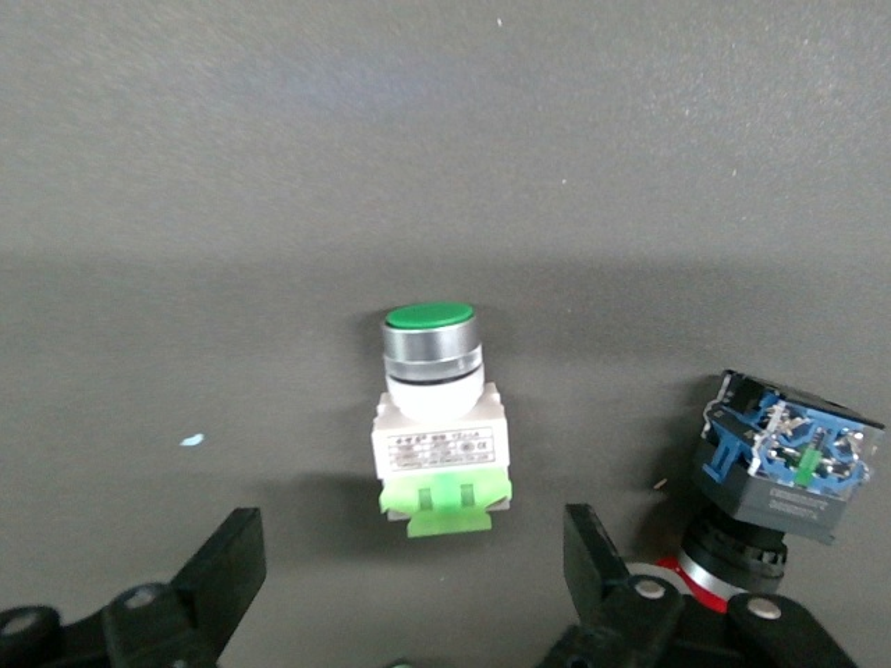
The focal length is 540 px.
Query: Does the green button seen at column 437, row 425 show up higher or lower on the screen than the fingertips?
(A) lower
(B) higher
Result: (B) higher
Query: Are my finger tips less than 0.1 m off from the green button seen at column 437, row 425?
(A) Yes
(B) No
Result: (A) Yes
